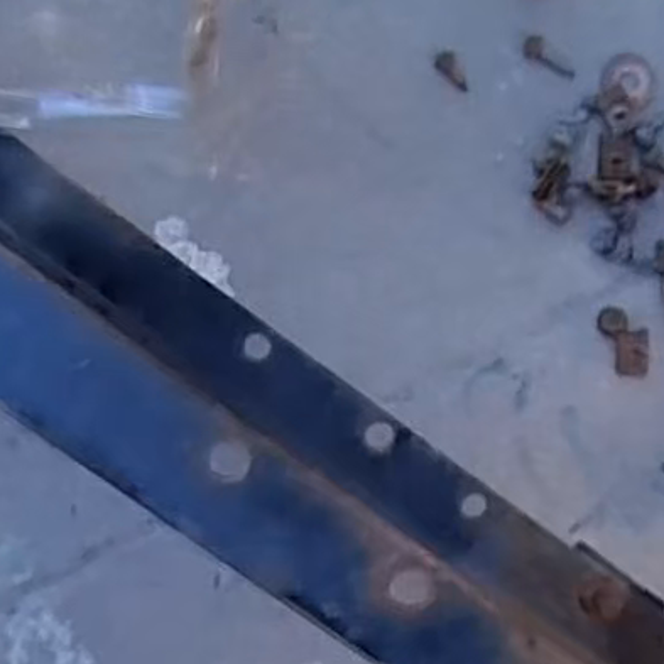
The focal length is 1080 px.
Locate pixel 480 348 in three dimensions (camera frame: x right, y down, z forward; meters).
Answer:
(0.064, 0.007, 0.461)

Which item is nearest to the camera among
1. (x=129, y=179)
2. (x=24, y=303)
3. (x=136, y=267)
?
(x=24, y=303)

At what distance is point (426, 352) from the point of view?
461 mm

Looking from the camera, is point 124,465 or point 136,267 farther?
point 136,267

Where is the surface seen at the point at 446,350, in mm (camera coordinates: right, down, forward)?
(49, 8, 461)

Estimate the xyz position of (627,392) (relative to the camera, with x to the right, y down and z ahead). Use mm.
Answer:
(129, 27, 467)

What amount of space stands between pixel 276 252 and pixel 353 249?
0.032 metres

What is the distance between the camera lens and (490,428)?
468mm

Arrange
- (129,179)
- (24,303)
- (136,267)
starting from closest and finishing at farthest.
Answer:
(24,303)
(136,267)
(129,179)

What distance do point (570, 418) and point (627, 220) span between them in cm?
9.0

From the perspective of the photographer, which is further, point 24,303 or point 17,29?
point 17,29

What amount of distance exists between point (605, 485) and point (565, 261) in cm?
10.2

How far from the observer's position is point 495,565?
0.430m

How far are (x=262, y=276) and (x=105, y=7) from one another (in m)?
0.125

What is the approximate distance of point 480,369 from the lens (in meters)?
0.463

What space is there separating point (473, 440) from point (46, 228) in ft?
0.647

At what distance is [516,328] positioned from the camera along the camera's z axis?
461 mm

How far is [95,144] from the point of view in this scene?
0.438 meters

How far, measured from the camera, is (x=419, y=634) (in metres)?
0.289

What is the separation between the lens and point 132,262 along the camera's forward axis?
1.329 feet

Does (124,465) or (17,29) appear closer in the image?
(124,465)

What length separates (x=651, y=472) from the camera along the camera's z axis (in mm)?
474
